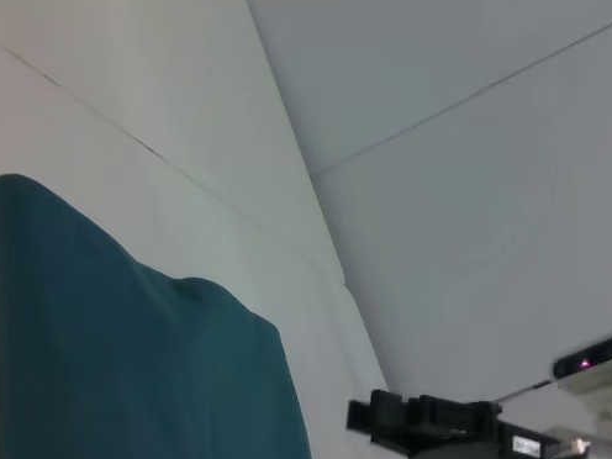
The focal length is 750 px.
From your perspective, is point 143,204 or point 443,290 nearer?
point 143,204

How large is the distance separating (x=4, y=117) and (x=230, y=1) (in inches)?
28.63

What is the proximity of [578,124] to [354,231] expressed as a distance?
316 mm

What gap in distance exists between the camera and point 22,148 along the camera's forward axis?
0.413m

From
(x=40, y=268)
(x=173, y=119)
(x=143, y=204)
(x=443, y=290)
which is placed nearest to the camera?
(x=40, y=268)

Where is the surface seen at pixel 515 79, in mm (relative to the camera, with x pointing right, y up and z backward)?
(277, 199, -1009)

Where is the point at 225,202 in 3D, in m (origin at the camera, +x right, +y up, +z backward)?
(-0.074, 0.024, -0.684)

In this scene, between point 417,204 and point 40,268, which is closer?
point 40,268

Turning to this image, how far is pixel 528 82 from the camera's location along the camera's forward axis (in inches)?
39.42

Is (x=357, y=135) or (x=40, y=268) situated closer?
(x=40, y=268)

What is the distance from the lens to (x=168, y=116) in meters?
0.647

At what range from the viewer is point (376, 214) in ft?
3.386

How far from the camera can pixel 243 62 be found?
39.60 inches

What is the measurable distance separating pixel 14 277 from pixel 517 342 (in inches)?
27.78

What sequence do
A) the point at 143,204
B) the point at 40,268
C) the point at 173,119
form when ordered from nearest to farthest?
the point at 40,268 < the point at 143,204 < the point at 173,119

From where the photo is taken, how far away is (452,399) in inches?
36.53

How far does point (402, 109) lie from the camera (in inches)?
41.70

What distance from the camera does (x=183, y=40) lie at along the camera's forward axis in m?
0.789

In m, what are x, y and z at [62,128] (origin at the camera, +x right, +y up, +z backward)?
(-0.150, 0.062, -0.463)

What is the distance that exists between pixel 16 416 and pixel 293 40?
94.4 centimetres

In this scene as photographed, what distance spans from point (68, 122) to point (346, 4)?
2.442 ft

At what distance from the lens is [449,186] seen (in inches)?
39.53

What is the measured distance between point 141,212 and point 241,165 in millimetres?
278
